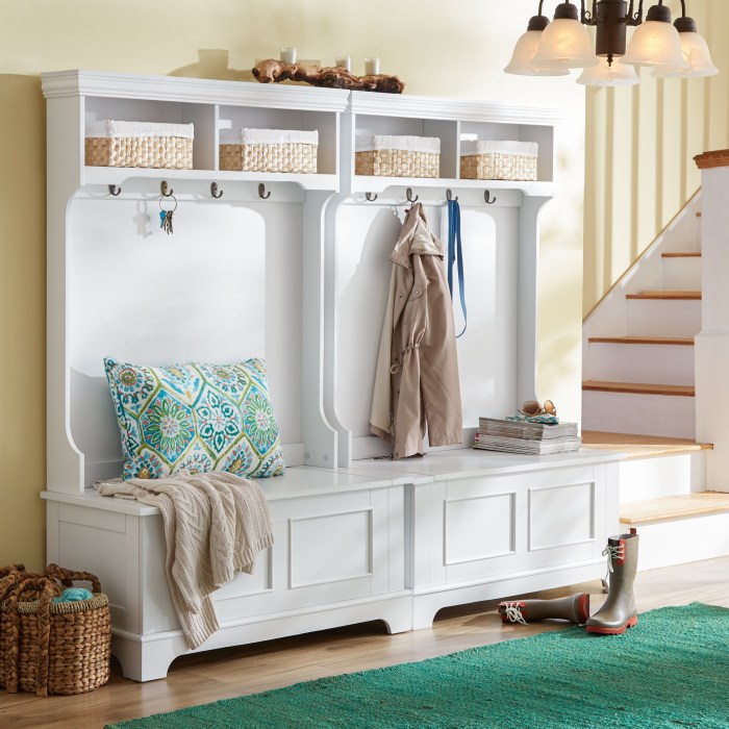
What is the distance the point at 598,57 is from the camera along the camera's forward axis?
3.92 metres

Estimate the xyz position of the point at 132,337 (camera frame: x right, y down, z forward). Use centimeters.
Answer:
(-72, -8, 418)

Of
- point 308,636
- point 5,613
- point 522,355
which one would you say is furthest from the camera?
point 522,355

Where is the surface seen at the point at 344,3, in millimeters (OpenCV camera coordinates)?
(-70, -1250, 4660)

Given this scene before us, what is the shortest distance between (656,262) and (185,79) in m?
3.76

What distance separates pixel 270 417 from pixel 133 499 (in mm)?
656

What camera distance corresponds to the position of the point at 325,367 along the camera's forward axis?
4551mm

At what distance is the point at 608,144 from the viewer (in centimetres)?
692

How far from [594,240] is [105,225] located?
11.2ft

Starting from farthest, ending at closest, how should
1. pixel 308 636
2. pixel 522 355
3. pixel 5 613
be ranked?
1. pixel 522 355
2. pixel 308 636
3. pixel 5 613

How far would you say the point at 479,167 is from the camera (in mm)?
4797

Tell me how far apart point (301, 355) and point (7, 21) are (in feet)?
4.76

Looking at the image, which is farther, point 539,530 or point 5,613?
point 539,530

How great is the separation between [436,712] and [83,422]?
55.9 inches

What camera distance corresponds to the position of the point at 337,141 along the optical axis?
4418 millimetres

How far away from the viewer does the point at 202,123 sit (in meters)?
4.18

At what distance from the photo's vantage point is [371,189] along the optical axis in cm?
452

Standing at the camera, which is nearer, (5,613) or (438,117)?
(5,613)

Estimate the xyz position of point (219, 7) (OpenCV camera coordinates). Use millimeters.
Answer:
(-467, -1147, 4328)

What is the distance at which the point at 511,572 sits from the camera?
182 inches

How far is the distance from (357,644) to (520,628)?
560 millimetres

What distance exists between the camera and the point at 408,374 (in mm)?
4719
